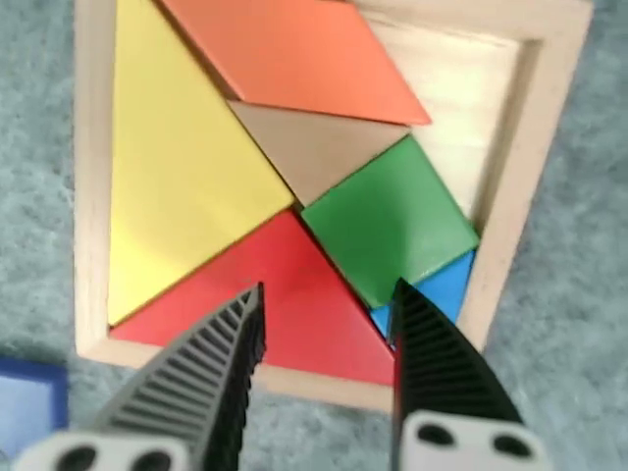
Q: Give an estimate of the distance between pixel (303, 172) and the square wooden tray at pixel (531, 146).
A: about 2.1 inches
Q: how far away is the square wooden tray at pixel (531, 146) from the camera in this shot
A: about 4.0 inches
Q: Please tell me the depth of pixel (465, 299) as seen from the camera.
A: about 4.6 inches
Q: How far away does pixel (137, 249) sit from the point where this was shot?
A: about 4.5 inches
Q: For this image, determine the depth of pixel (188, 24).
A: about 3.8 inches
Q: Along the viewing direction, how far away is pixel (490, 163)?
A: about 4.3 inches
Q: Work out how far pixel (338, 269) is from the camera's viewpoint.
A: about 4.5 inches
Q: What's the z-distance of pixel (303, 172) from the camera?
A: about 4.2 inches
